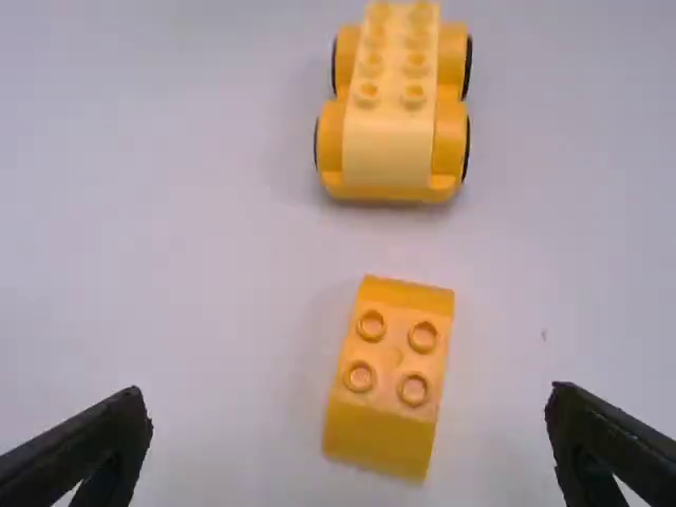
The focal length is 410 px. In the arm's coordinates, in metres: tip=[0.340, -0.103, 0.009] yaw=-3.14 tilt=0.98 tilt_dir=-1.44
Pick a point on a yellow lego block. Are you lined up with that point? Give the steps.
Yellow lego block: pixel (386, 393)
Spot straight below the gripper: (362, 420)
Gap right in the image: about 0.007 m
Gap up in the image: about 0.007 m
Image right, in the arm's axes = (cos(yaw), sin(yaw)) = (cos(-3.14), sin(-3.14)) = (-1.000, -0.002)
Image up, in the arm's axes = (-sin(yaw), cos(yaw)) = (0.002, -1.000)
Move = gap right * image right + gap up * image up = 0.007 * (-1.000, -0.002) + 0.007 * (0.002, -1.000) = (-0.007, -0.007) m
Target = tip + move = (0.340, -0.103) + (-0.007, -0.007) = (0.333, -0.110) m
Length of the move = sqrt((-0.007)^2 + (-0.007)^2) = 0.010 m
Lined up (within 0.02 m)? 0.010 < 0.02, so yes
